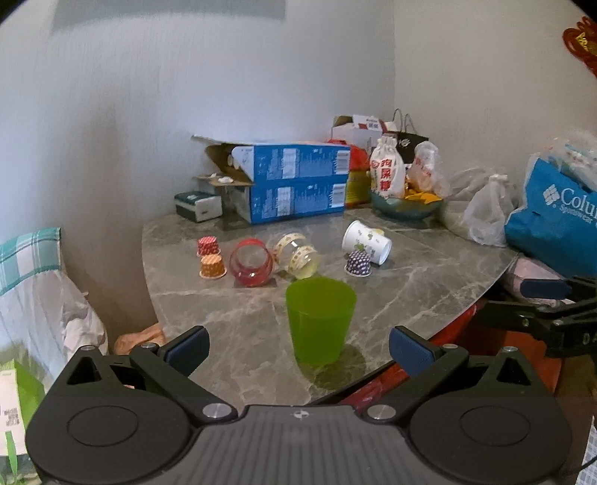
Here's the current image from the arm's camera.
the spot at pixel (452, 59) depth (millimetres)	786
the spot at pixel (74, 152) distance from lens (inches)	21
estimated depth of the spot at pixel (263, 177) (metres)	0.65
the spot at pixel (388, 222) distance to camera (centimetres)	75
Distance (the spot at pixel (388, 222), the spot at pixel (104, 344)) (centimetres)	86
